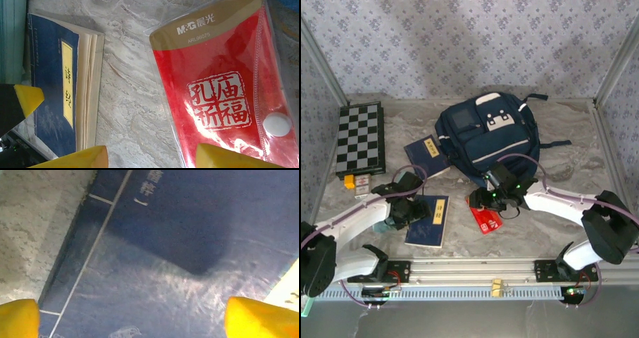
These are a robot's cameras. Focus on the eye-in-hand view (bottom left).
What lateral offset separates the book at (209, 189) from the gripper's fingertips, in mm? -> 29 mm to the right.
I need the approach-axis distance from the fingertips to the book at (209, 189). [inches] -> Approximately 0.8 in.
